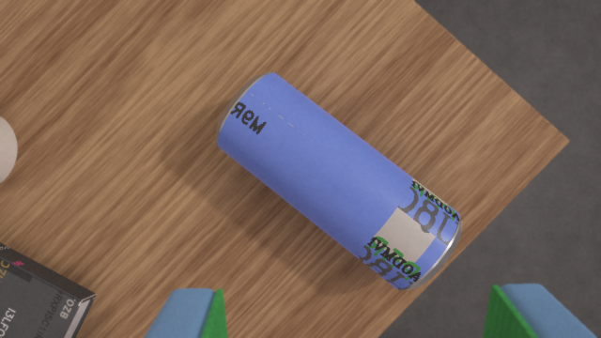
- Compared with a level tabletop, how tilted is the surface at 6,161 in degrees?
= 88
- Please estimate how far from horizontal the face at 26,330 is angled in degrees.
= 0
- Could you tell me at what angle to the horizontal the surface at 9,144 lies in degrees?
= 87
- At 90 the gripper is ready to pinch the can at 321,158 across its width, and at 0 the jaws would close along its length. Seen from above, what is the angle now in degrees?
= 39
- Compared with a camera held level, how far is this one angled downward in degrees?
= 85
